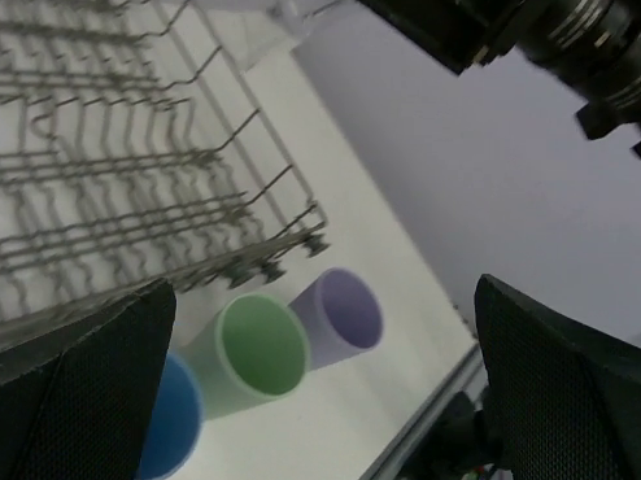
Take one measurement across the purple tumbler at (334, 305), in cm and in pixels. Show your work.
Physical size ≈ 8.6 cm
Edges: (323, 273), (352, 356)
Apparent size = sqrt((352 - 323)^2 + (356 - 273)^2) = 88 px
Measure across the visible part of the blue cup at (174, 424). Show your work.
Physical size ≈ 6.8 cm
Edges: (161, 478), (189, 370)
Apparent size = sqrt((189 - 161)^2 + (478 - 370)^2) = 112 px
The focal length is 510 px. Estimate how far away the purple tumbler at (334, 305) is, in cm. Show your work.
Depth = focal length * physical size / apparent size = 510 * 8.6 / 88 = 49.8 cm
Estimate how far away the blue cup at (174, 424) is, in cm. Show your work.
Depth = focal length * physical size / apparent size = 510 * 6.8 / 112 = 31.0 cm
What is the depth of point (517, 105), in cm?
83.1
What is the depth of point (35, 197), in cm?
46.7
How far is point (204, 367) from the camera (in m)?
0.385
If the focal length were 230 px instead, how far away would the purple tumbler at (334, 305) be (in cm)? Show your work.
Depth = focal length * physical size / apparent size = 230 * 8.6 / 88 = 22.5 cm
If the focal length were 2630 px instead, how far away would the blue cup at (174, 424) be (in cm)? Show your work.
Depth = focal length * physical size / apparent size = 2630 * 6.8 / 112 = 159.7 cm
